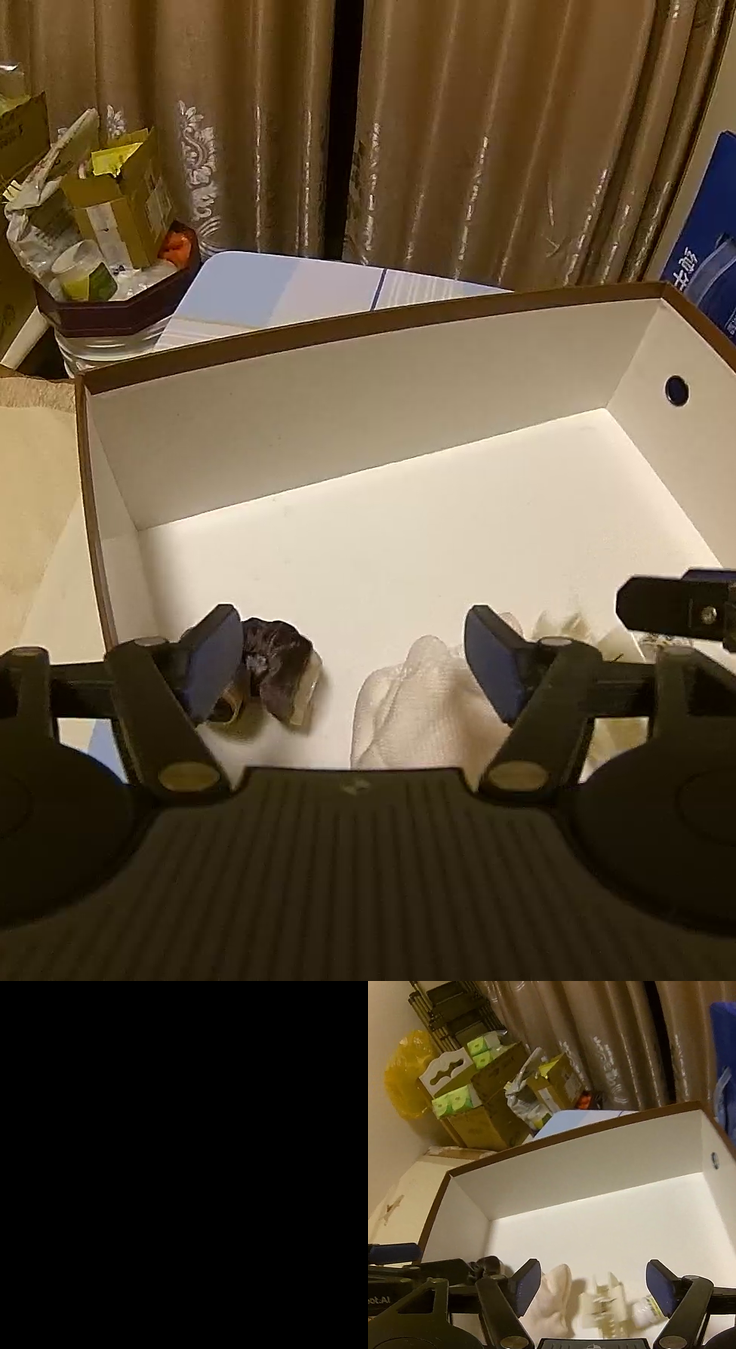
From where the picture was taken, the white sock at (x=551, y=1299) is about 24.0cm away.
The photo places the open box at (x=720, y=1136) at a depth of 22.2cm.
The range from the camera to the small bottle at (x=645, y=1310) is 21.2cm.
Comparing the point at (x=652, y=1172) with the point at (x=482, y=1063), the nearer to the camera is the point at (x=652, y=1172).
Behind the point at (x=484, y=1193), at a greater camera distance, sits the point at (x=477, y=1075), by 61.9cm.
Seen from the camera, the point at (x=439, y=1110) lies at a depth of 110.3cm.
